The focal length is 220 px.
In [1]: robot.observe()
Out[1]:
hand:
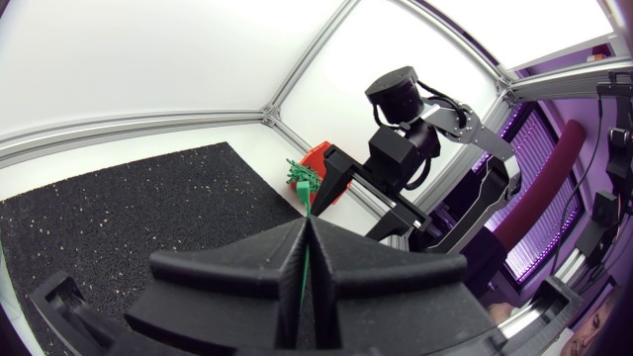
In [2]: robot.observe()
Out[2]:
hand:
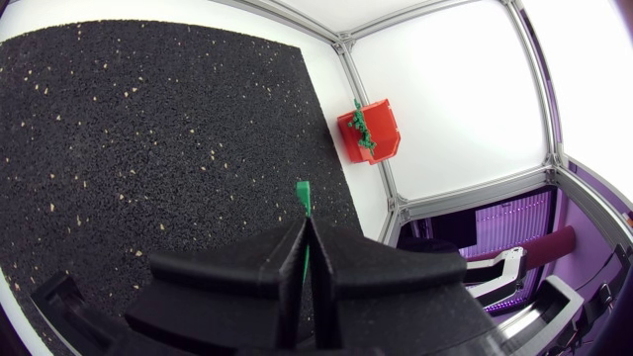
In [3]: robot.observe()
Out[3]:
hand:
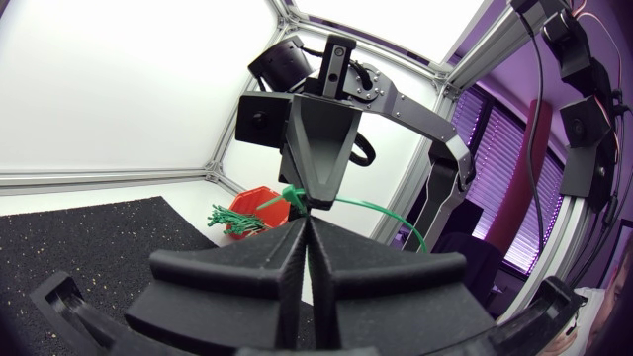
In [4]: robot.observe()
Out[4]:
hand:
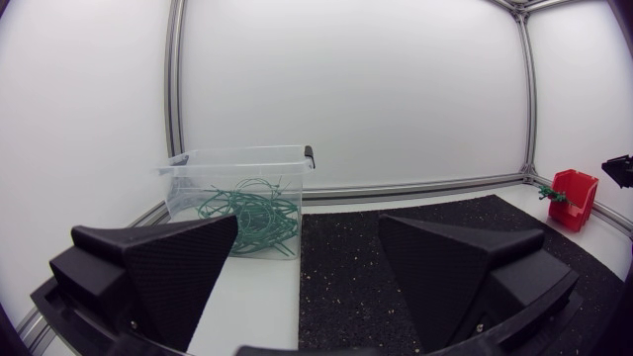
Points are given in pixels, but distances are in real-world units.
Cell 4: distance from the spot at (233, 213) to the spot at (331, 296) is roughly 19.5 cm
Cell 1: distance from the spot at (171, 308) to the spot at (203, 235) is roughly 34.3 cm
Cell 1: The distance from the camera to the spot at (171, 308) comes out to 2.9 cm.
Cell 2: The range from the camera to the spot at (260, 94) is 33.8 cm.
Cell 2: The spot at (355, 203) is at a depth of 57.8 cm.
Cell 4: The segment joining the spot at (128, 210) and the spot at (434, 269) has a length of 56.1 cm.
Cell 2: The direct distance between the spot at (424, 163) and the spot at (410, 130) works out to 14.2 cm.
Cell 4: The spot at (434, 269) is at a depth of 5.8 cm.
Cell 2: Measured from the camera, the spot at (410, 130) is 77.6 cm away.
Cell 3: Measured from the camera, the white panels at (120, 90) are 38.8 cm away.
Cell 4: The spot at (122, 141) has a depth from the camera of 37.5 cm.
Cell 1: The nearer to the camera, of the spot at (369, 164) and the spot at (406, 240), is the spot at (369, 164).
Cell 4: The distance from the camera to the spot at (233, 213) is 33.7 cm.
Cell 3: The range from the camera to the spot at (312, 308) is 41.5 cm.
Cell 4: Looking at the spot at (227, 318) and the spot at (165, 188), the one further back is the spot at (165, 188).
